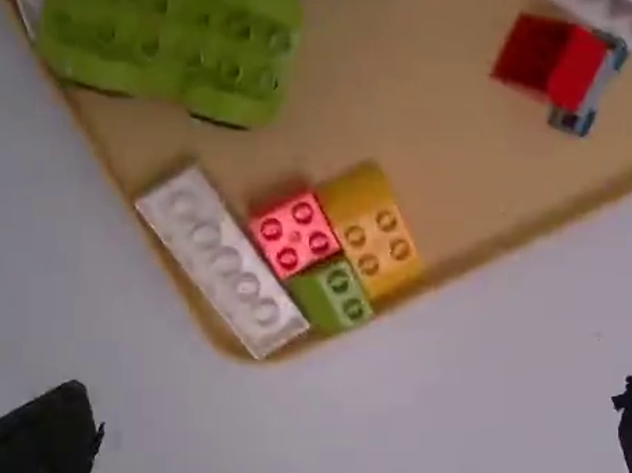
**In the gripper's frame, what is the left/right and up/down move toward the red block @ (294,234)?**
Left by 1.2 in / down by 1.9 in.

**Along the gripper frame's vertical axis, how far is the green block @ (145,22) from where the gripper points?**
Up by 1.8 in.

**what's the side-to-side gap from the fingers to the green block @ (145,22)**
Left by 3.2 in.

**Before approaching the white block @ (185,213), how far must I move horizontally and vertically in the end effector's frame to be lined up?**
Left by 3.1 in / down by 1.5 in.

